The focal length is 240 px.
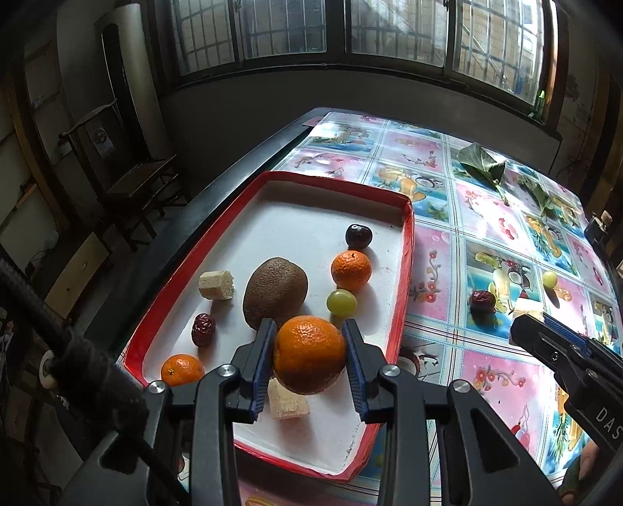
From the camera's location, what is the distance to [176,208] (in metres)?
1.533

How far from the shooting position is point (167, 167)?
3.537 feet

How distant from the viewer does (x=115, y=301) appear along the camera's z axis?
8.26 inches

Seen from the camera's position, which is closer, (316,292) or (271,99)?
(316,292)

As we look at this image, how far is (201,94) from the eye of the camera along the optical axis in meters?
1.181

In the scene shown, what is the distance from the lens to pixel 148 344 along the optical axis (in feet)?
0.573

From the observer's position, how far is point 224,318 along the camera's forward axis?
0.201 metres

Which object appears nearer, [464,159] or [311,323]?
[311,323]

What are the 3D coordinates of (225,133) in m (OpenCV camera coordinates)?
(-0.557, -0.866, 1.365)

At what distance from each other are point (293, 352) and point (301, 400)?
6.8 cm

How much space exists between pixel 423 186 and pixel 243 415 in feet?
1.215

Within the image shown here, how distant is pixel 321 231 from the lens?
10.43 inches

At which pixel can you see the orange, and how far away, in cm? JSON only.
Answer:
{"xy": [310, 358], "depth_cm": 9.1}

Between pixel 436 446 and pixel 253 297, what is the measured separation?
186 mm

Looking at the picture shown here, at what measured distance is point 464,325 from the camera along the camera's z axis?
18.7cm

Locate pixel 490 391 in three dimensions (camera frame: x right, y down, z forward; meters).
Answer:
(0.158, 0.112, 0.142)

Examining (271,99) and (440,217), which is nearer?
(440,217)

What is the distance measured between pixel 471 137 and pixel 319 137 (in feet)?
3.358
